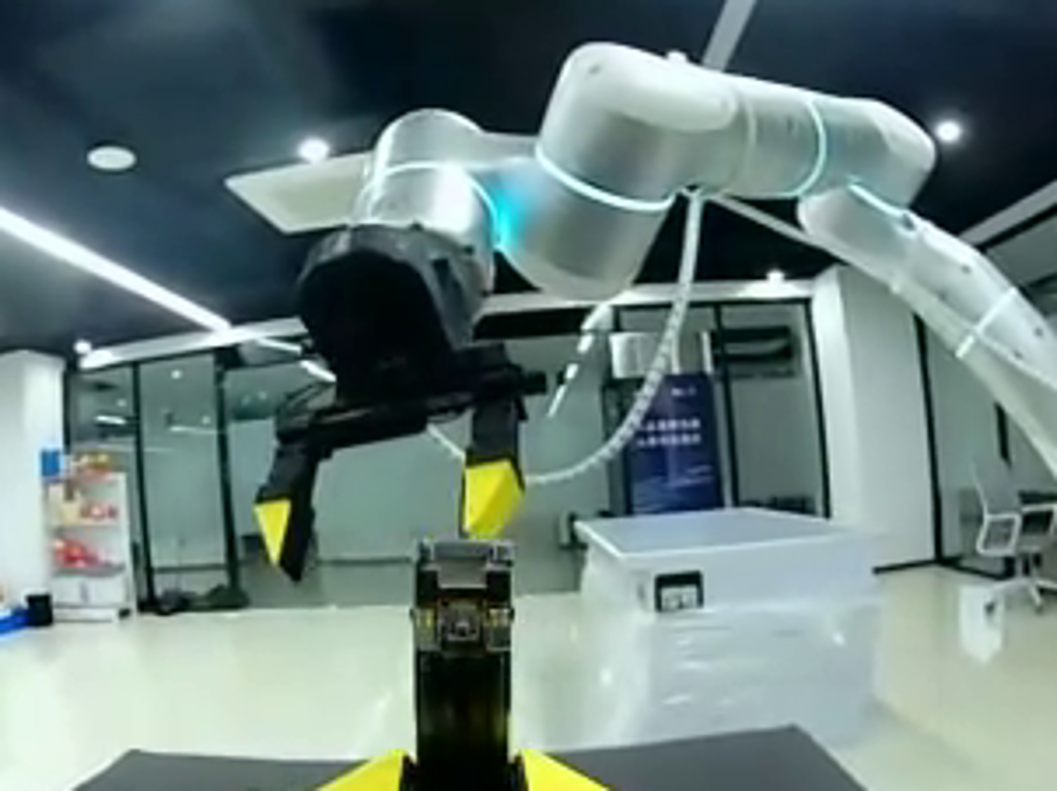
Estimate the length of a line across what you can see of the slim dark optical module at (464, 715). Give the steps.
Real span ≈ 1.4 cm
Opposite edges: (414, 715), (509, 715)
Span in the image = 509 − 414 = 95 px
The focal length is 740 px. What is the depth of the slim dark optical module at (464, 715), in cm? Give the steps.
Distance from the camera = focal length × real span / span in the image = 740 × 1.4 / 95 = 10.9 cm
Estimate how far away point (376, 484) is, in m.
5.544
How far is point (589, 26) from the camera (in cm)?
238.6
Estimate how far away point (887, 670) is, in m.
3.043
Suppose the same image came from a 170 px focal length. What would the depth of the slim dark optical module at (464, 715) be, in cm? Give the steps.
Distance from the camera = focal length × real span / span in the image = 170 × 1.4 / 95 = 2.5 cm
